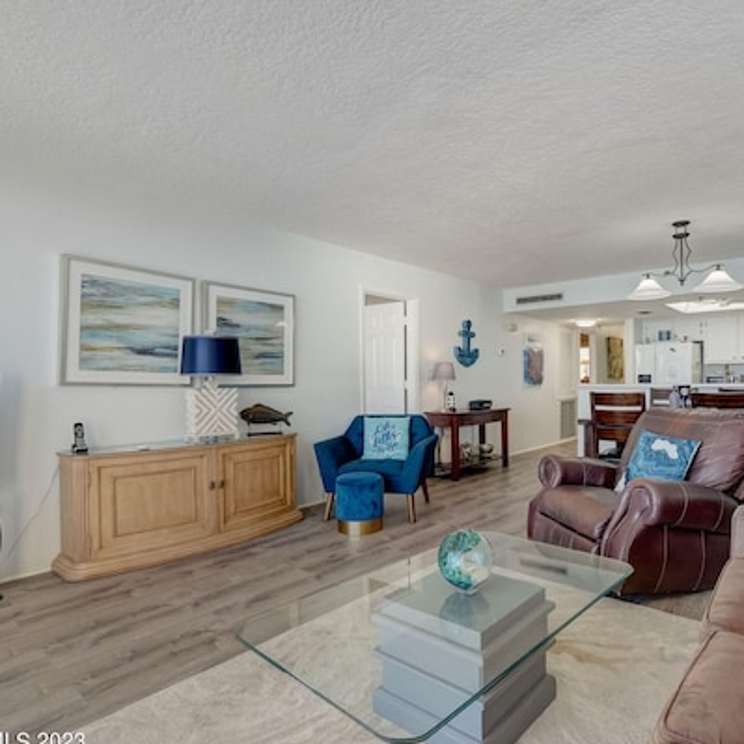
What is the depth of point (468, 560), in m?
1.653
